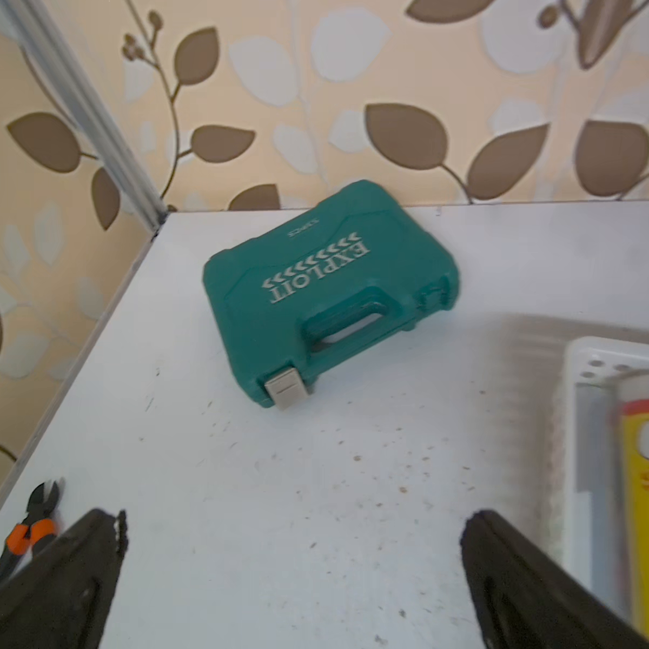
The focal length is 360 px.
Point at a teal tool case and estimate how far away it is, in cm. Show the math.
Position in the image: (349, 262)
Edges: (222, 340), (427, 232)
Span in the image = √((427 − 222)² + (340 − 232)²) = 232 px
Actual span ≈ 23.8 cm
Distance from the camera = focal length × actual span ÷ span in the image = 360 × 23.8 ÷ 232 = 36.9 cm
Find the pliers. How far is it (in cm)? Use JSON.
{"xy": [32, 532], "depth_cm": 35.2}
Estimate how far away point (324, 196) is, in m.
0.54
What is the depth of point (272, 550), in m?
0.31
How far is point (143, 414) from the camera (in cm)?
41.6
